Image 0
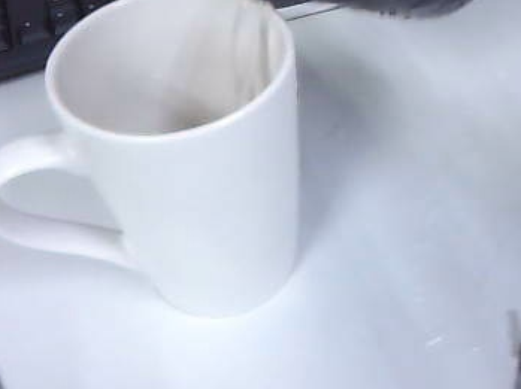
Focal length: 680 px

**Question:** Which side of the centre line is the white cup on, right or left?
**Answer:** Left

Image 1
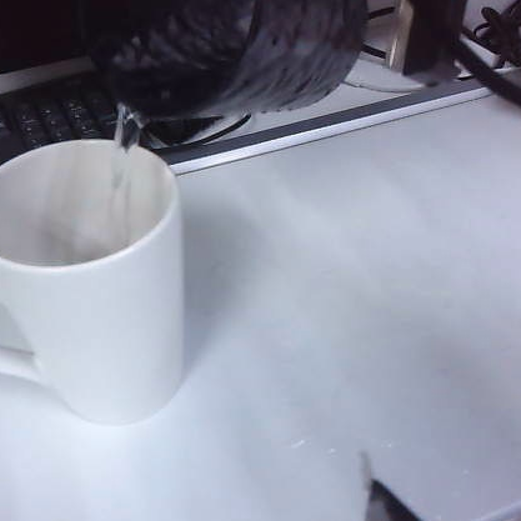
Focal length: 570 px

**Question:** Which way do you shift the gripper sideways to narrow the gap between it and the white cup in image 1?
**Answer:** Left

